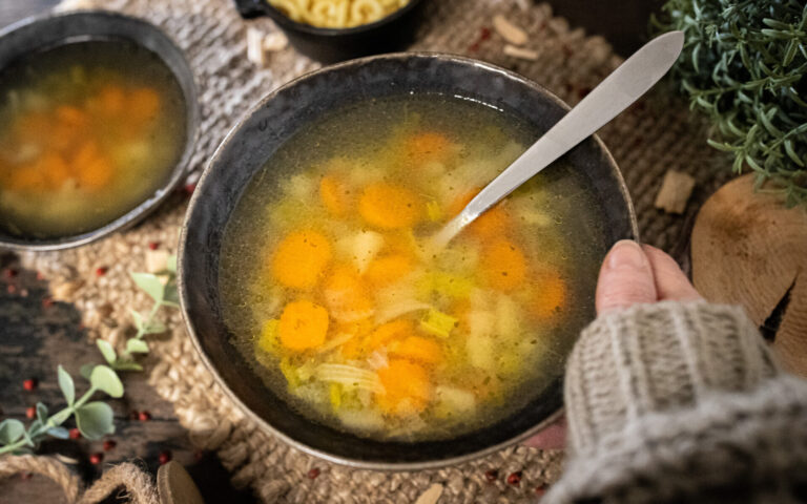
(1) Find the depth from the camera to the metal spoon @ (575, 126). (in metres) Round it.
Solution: 0.34m
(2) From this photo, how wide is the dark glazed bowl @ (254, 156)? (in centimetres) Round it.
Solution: 17cm
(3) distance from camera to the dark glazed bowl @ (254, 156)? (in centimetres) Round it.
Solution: 37cm
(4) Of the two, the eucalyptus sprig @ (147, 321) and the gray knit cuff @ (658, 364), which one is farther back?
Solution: the eucalyptus sprig
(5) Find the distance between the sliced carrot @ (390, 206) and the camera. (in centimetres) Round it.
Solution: 37cm
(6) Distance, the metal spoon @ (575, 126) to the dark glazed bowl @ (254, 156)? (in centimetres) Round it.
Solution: 13cm
